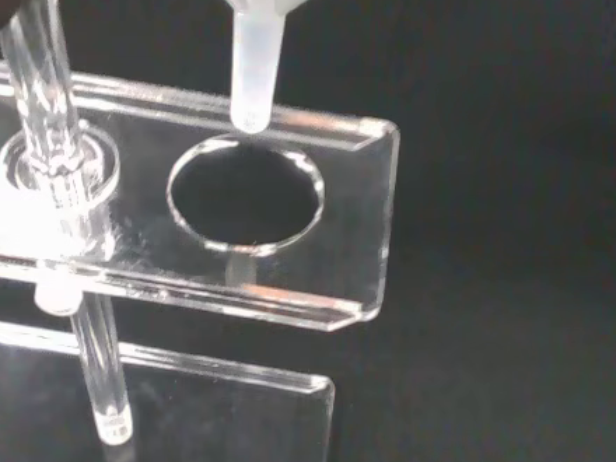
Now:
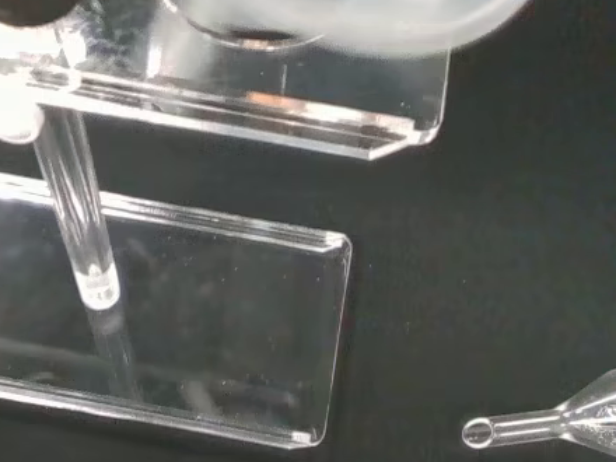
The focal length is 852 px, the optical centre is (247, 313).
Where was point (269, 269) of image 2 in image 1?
[262, 408]
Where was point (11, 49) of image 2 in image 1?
[63, 253]
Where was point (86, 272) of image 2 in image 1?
[104, 412]
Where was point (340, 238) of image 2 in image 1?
[324, 381]
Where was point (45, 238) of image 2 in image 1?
[69, 383]
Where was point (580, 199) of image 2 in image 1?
[532, 346]
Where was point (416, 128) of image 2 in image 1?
[361, 309]
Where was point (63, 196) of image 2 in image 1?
[88, 348]
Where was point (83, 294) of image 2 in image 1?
[100, 432]
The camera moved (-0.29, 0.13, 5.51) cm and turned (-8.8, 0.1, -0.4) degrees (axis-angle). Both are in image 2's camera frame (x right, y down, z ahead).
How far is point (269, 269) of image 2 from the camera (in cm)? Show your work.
Same point in image 1: (262, 408)
Lens distortion: small
With the camera's turn undone = (262, 408) rotated by (8.8, -0.1, 0.4) degrees = (260, 277)
Shift in x = 260 - 269 = -9 px, too small to triangulate
Depth: about 36.2 cm
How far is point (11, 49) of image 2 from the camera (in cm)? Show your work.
Same point in image 1: (63, 253)
Lens distortion: small
With the camera's turn undone = (63, 253) rotated by (8.8, -0.1, 0.4) degrees = (58, 118)
Shift in y = 118 - 49 = 69 px
Pixels from centre = 118 - 313 = -195 px
Depth = (focal length * move down - pixels from centre * move ahead) / shift = (852 * 0.13 - (-195) * 5.51) / 69 = (110.76 - (-1074.45)) / 69 = 1185.21 / 69 = 17.2 cm
